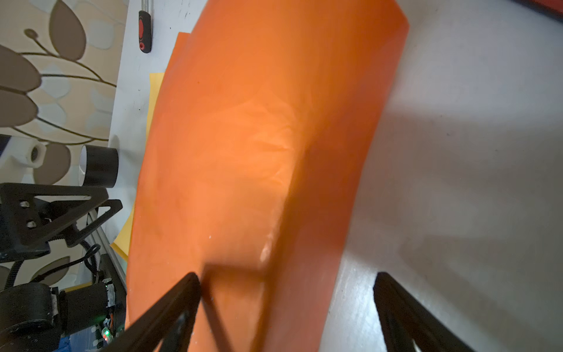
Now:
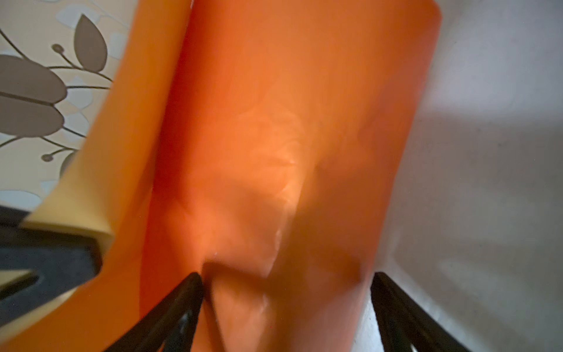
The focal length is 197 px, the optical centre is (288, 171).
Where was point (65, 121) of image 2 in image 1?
[39, 110]
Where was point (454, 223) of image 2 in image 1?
[412, 205]
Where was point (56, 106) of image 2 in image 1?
[29, 94]
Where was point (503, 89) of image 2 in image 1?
[453, 88]
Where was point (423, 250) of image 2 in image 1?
[387, 230]
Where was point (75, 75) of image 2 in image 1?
[50, 63]
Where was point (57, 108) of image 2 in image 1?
[30, 97]
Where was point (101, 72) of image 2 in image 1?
[79, 61]
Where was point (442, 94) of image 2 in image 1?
[405, 92]
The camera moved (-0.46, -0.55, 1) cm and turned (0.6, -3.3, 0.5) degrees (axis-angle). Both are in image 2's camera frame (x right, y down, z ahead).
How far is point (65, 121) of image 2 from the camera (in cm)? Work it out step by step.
Match in image 1: (39, 110)
Lens distortion: small
With the camera's turn undone = (39, 110) rotated by (-0.6, 3.3, -0.5) degrees = (67, 118)
Disparity in y = 118 - 121 = -3 px, too small to triangulate
Depth ≈ 47.5 cm
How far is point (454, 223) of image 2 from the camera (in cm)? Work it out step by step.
Match in image 1: (412, 205)
Lens distortion: small
With the camera's turn undone = (412, 205) rotated by (-0.6, 3.3, -0.5) degrees = (429, 207)
Disparity in x = 429 - 454 = -25 px
Pixels from centre = 429 - 288 = 141 px
Depth = (focal length × move right - pixels from centre × move ahead) / disparity = (197 × (-0.46) - 141 × 1) / (-25) = (-90.62 - 141) / (-25) = -231.62 / (-25) = 9.3 cm
